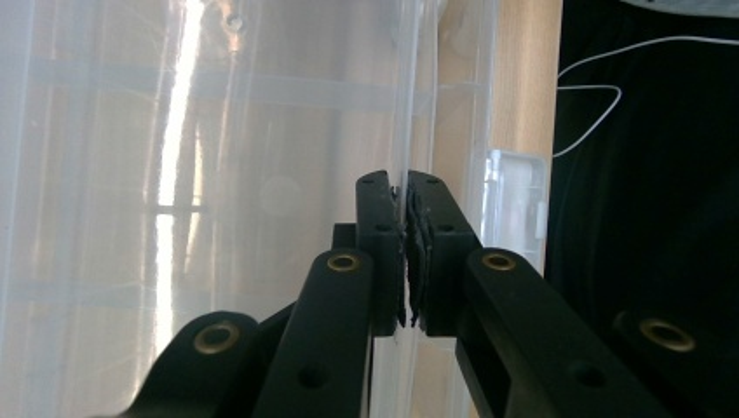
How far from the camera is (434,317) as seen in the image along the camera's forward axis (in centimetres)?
8.6

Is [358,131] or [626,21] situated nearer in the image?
[358,131]

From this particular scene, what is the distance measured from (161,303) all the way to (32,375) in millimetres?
80

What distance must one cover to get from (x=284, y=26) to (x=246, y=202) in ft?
0.367

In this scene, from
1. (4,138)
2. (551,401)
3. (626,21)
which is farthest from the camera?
(626,21)

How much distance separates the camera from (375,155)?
0.760 ft

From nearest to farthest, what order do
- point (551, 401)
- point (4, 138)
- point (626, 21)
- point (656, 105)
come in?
point (551, 401)
point (4, 138)
point (656, 105)
point (626, 21)

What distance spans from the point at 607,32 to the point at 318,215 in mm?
291

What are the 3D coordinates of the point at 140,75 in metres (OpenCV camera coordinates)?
(-0.142, -0.083, 0.233)

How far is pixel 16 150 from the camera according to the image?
224 mm

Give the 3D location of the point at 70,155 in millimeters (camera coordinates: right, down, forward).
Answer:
(-182, -33, 229)

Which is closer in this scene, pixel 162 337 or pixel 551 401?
pixel 551 401

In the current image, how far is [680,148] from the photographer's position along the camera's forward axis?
0.800 feet

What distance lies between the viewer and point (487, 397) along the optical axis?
68 millimetres

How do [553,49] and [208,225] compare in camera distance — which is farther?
[553,49]

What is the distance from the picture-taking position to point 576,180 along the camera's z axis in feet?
0.957

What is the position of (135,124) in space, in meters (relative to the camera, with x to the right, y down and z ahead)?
(-0.145, -0.052, 0.232)

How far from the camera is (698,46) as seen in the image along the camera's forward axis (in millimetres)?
254

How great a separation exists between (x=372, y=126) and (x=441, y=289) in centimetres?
16.4

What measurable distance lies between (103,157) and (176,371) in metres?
0.230

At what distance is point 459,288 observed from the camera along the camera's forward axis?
0.085m

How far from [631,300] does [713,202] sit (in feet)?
0.262

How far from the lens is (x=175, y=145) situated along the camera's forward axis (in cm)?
23.3
